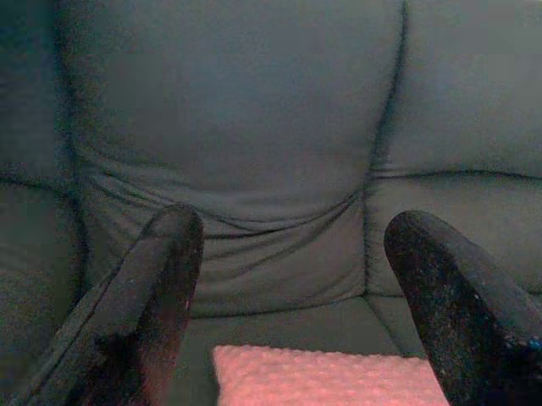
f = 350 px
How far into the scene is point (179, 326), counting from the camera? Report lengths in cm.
Estimated at 7.9 cm.
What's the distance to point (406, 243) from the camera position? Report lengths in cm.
That's 9.3 cm.
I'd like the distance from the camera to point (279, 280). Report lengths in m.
Roughly 0.572 m.
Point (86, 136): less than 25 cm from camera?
no
